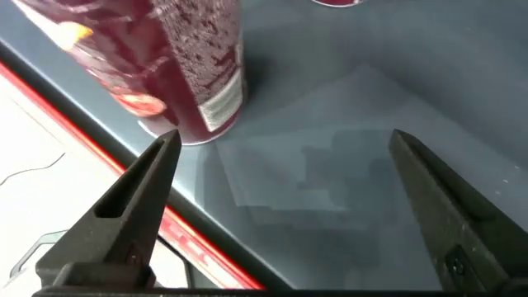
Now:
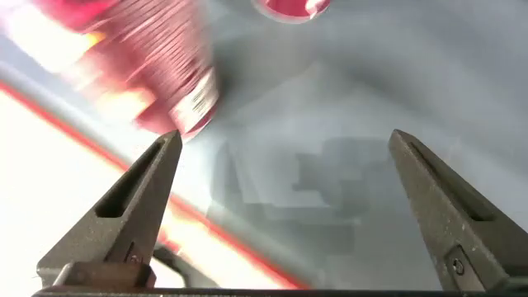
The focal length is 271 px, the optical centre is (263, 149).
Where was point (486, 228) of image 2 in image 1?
on the gripper
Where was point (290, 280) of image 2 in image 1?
out of view
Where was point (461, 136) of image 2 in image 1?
[517, 165]
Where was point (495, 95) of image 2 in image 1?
out of view
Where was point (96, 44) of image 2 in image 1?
moved
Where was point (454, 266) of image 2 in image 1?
on the gripper
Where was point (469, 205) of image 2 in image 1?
on the gripper
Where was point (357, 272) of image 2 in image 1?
out of view
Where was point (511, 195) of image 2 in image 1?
out of view
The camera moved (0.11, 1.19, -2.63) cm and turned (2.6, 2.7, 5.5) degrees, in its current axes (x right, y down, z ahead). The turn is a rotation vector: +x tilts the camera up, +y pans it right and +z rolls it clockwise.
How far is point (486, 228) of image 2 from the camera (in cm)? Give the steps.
Same point in image 1: it moves with the camera, so can't triangulate
Depth by eye: about 6.7 cm
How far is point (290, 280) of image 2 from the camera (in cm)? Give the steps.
Same point in image 1: out of view, so can't triangulate
Depth by eye: about 15.6 cm
